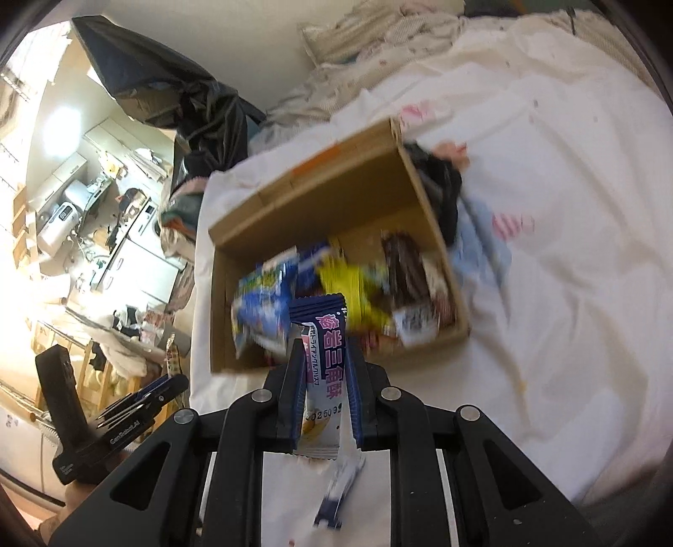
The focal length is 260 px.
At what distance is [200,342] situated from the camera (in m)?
0.492

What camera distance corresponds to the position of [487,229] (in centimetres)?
24.7

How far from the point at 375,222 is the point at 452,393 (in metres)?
0.227

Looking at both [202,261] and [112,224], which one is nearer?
[202,261]

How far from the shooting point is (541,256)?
193 mm

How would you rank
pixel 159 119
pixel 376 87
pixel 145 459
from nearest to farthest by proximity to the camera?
1. pixel 145 459
2. pixel 376 87
3. pixel 159 119

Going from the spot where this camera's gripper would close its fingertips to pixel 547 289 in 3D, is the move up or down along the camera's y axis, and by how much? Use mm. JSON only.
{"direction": "up", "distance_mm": 27}

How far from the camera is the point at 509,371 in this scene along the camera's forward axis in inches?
6.89

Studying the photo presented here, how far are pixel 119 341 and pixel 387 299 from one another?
155.4 centimetres

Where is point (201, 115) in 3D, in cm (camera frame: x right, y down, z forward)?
(-50.8, -67.3, 81.3)

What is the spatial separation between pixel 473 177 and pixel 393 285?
0.622 ft

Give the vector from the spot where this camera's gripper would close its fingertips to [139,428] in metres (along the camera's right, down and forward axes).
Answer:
(-0.145, 0.078, 0.007)

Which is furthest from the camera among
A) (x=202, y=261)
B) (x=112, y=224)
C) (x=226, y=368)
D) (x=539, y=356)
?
(x=112, y=224)

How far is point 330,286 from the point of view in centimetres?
26.4

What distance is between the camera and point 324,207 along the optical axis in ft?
0.989

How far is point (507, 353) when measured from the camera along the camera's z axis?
18.4 centimetres

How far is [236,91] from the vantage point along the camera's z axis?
73.4cm

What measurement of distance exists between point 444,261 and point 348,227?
0.624 feet

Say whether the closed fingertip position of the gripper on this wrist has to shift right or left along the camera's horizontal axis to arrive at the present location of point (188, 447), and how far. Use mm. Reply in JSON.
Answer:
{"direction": "left", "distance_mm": 38}

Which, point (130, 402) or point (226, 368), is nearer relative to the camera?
point (130, 402)

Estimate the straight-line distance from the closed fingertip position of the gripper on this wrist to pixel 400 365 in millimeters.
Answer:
151

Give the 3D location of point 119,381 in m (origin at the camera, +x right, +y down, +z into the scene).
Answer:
(-1.502, 0.734, 1.328)

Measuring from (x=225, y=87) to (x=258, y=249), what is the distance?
2.668 ft

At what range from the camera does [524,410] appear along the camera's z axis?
148 mm

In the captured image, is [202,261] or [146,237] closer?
[202,261]

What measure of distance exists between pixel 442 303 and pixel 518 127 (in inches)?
11.69

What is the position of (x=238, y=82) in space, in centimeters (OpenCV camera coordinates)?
(-53.7, -121.4, 118.7)
